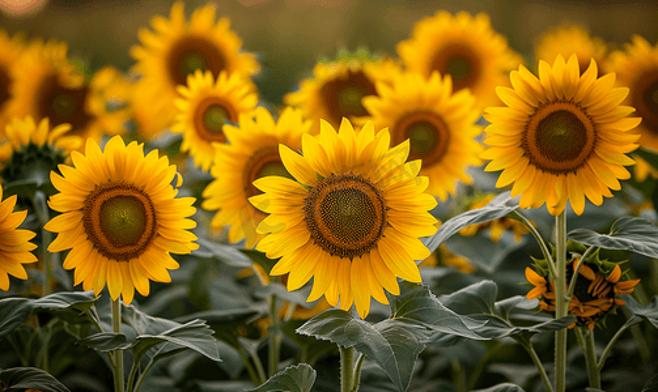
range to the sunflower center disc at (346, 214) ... 811 millimeters
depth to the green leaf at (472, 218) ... 867 millimeters
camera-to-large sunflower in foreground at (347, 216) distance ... 812 millimeters
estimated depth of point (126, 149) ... 841 millimeters
